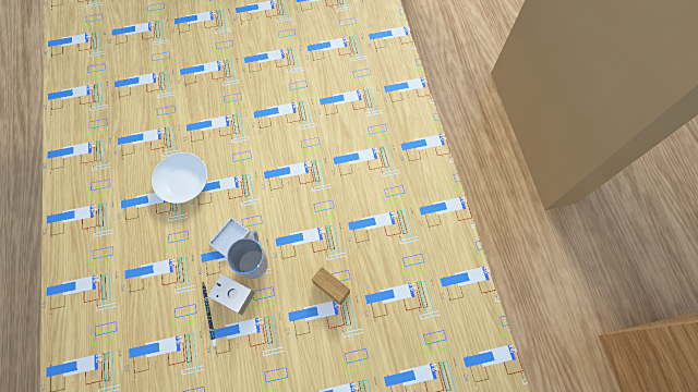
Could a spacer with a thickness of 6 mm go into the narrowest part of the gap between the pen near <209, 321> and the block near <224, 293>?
yes
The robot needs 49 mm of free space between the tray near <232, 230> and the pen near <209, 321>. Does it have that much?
yes
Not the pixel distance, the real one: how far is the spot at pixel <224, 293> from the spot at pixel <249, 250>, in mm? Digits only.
116
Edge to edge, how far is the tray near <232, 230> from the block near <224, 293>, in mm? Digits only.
43
